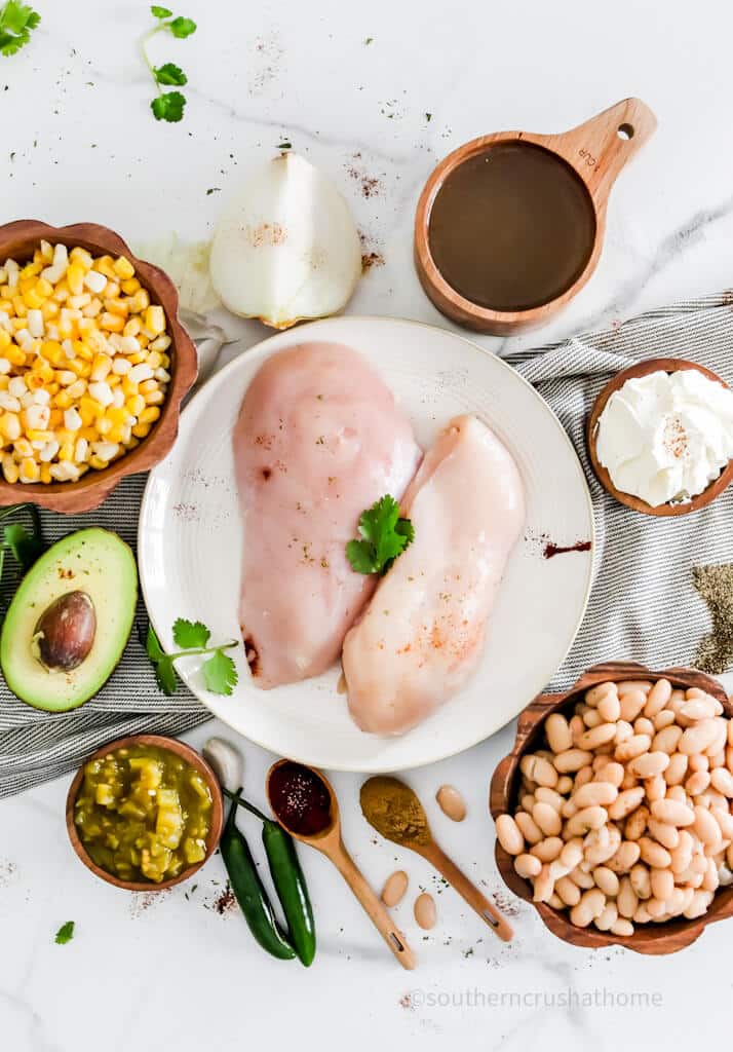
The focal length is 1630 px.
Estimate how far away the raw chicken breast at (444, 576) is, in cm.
82.0
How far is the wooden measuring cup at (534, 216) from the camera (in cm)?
80.7
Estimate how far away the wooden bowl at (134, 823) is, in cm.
83.8
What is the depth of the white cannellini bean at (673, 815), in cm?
77.6
